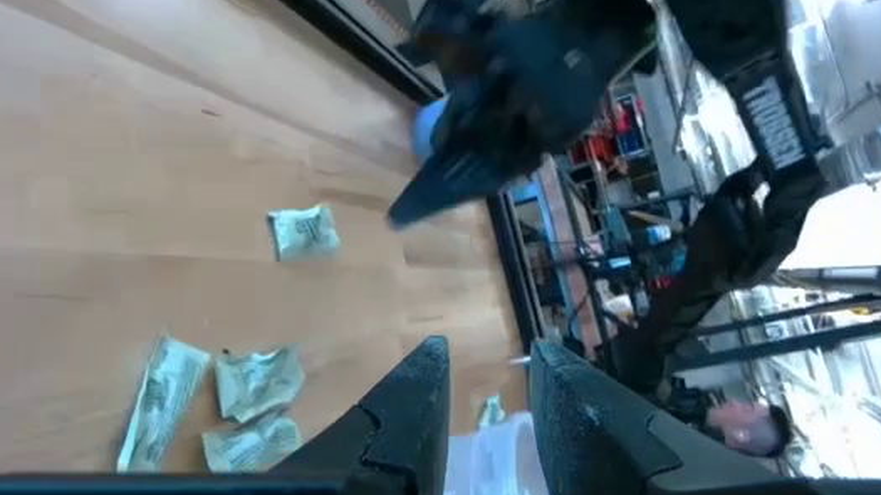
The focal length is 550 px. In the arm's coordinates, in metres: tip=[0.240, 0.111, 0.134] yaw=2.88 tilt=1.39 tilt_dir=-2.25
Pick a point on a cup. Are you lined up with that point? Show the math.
Cup: pixel (484, 468)
Going straight down, the gripper lands at: (15, 488)
Error right in the image ≈ 0.186 m
Error up in the image ≈ 0.071 m
Image right, in the arm's axes = (cos(yaw), sin(yaw)) = (cos(2.88), sin(2.88)) = (-0.966, 0.259)
Image up, in the arm's axes = (-sin(yaw), cos(yaw)) = (-0.259, -0.966)
Move = error right * image right + error up * image up = 0.186 * (-0.966, 0.259) + 0.071 * (-0.259, -0.966) = (-0.198, -0.020) m
Goal = tip + move = (0.240, 0.111) + (-0.198, -0.020) = (0.042, 0.091) m
Distance to move = sqrt((-0.198)^2 + (-0.020)^2) = 0.199 m
Lined up (within 0.02 m)? 0.199 >= 0.02, so no
